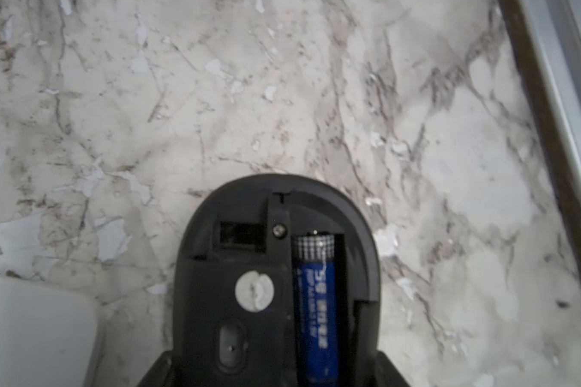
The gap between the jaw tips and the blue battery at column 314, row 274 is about 0.04 metres.
